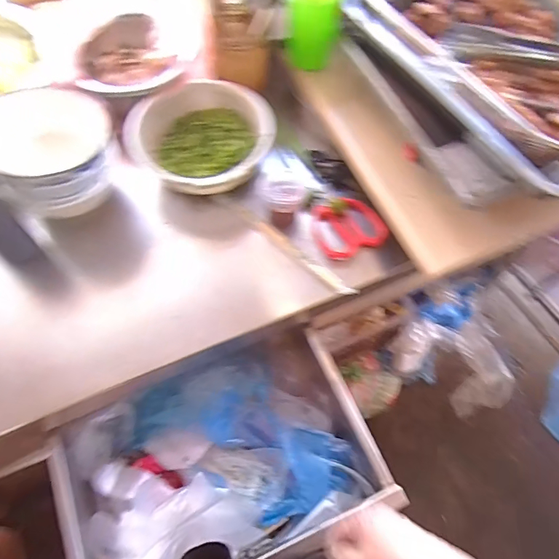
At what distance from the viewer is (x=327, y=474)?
540 mm

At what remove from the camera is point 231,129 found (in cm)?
66.1

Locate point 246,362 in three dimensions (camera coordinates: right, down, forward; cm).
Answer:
(-5.0, 12.6, 63.2)

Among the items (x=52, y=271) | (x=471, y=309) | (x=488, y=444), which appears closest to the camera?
(x=52, y=271)

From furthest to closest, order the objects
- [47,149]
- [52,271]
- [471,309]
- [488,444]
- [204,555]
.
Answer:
[488,444] > [471,309] > [52,271] > [47,149] > [204,555]

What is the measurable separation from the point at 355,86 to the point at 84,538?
0.732 meters

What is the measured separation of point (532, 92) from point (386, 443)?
104.4cm

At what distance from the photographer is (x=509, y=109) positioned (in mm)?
444

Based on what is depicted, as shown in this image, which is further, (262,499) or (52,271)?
(52,271)

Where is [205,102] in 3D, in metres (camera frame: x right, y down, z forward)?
(-0.122, -0.292, 0.690)

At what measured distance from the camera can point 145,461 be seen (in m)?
0.600

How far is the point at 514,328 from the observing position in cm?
132.8

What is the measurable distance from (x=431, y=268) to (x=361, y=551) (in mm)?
319

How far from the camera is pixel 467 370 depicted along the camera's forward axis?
1.276 m

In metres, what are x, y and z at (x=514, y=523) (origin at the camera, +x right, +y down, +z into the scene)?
(0.655, 0.679, 1.159)

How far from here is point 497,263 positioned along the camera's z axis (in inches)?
39.70

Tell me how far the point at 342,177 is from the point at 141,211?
1.056 ft

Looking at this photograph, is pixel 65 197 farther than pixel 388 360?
No

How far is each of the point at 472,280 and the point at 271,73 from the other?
69.2 centimetres

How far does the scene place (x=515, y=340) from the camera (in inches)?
52.26

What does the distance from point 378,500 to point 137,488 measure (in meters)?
0.304

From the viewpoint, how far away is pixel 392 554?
1.211 feet

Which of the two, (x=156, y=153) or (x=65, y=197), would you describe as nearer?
(x=65, y=197)
